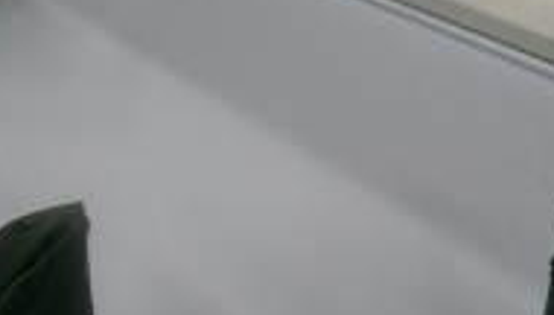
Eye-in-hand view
pixel column 520, row 290 camera range (meters): 0.174
camera depth of pixel column 371, row 138 (meters): 0.221
pixel column 476, row 7 camera range (meters): 0.244
pixel column 438, row 234 observed depth (meters): 0.190
pixel column 263, row 263 camera range (meters): 0.188
range to pixel column 485, row 202 (meters): 0.197
pixel column 395, row 173 depth from viewpoint (meters): 0.209
